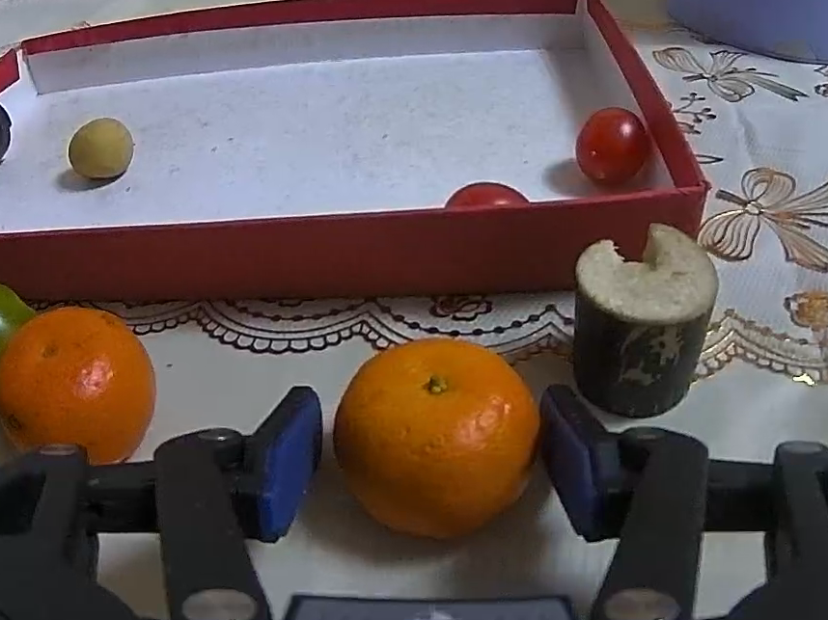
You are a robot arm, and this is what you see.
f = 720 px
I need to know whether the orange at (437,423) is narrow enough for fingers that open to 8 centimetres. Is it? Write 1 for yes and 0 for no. 1
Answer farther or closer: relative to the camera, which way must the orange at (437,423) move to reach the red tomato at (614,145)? farther
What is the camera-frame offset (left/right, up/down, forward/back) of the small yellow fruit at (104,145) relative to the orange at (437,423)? left 13.4 centimetres, up 6.6 centimetres, forward 15.2 centimetres
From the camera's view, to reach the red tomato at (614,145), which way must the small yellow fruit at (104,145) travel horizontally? right
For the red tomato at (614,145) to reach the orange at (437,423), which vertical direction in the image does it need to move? down
